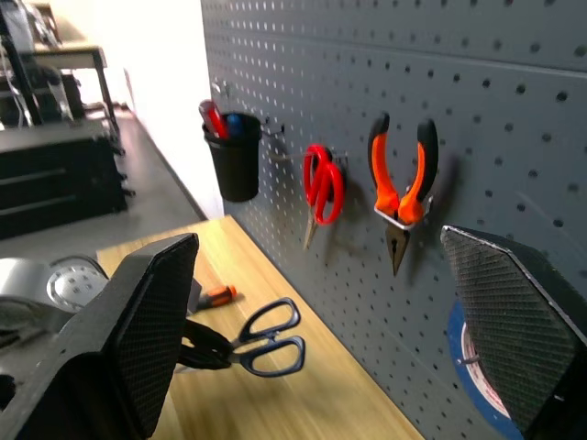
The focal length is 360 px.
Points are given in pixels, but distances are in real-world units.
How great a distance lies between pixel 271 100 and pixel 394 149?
24.4 cm

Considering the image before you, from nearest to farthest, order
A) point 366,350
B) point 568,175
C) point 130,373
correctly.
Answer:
point 130,373
point 568,175
point 366,350

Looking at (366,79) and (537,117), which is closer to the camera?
(537,117)

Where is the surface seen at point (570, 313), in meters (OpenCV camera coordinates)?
(0.049, 0.016, 0.062)

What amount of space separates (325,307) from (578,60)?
1.370 ft

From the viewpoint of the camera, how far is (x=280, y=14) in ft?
1.368

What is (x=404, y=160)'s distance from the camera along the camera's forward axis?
0.308 metres

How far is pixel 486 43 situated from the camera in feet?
0.724

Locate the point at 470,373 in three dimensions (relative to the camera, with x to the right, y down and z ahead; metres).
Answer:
(0.143, 0.120, 0.278)

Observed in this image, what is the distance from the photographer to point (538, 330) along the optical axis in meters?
0.066

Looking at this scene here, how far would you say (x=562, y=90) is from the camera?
192mm

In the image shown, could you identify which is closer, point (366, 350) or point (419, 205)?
point (419, 205)

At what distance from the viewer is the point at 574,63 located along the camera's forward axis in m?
0.185

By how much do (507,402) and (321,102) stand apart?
35.9cm

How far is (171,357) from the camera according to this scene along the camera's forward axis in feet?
0.261

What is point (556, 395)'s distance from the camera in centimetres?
6.3

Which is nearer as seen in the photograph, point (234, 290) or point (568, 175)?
point (568, 175)

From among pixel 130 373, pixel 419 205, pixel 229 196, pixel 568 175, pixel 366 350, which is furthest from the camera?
pixel 229 196

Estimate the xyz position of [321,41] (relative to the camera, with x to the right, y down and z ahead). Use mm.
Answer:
(34, -181, 364)

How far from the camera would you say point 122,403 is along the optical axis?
65 mm

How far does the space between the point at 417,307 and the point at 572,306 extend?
0.991ft

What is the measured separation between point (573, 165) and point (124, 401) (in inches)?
9.44

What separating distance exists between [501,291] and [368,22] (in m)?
0.289
